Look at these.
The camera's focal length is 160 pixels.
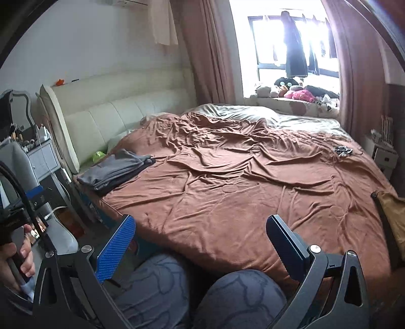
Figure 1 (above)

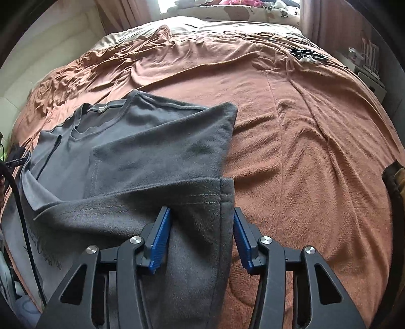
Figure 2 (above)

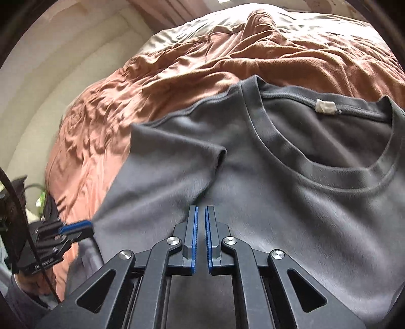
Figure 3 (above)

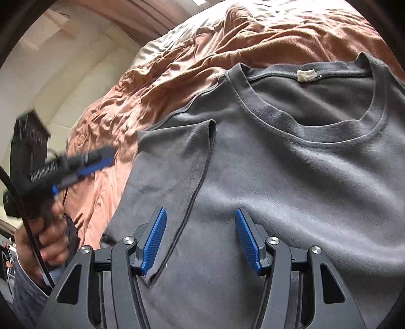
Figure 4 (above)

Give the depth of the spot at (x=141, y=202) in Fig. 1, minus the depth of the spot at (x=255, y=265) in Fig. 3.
458 mm
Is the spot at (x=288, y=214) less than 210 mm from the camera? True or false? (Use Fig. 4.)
True
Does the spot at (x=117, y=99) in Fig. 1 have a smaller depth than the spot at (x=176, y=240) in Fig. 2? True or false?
False
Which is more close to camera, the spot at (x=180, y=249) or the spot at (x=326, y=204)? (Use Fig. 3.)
The spot at (x=180, y=249)
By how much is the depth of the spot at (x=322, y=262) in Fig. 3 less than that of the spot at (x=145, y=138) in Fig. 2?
88 mm
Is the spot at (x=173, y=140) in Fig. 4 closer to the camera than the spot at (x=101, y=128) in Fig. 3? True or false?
True
